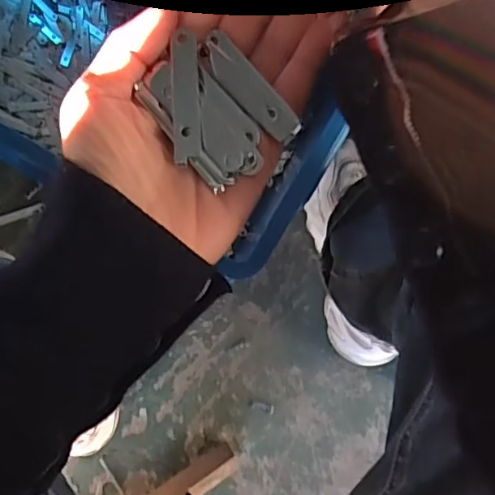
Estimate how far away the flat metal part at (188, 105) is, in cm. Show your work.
Opposite edges: (182, 29), (187, 163)
Physical span ≈ 5.0 cm
Span in pixels = √((187 − 182)² + (163 − 29)²) = 134 px
Focal length ≈ 590 px
Depth = focal length × physical span / span in pixels = 590 × 5.0 / 134 = 22.0 cm
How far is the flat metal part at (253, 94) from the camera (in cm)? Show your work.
Opposite edges: (205, 39), (293, 137)
Physical span ≈ 5.0 cm
Span in pixels = √((293 − 205)² + (137 − 39)²) = 132 px
Depth = focal length × physical span / span in pixels = 590 × 5.0 / 132 = 22.3 cm
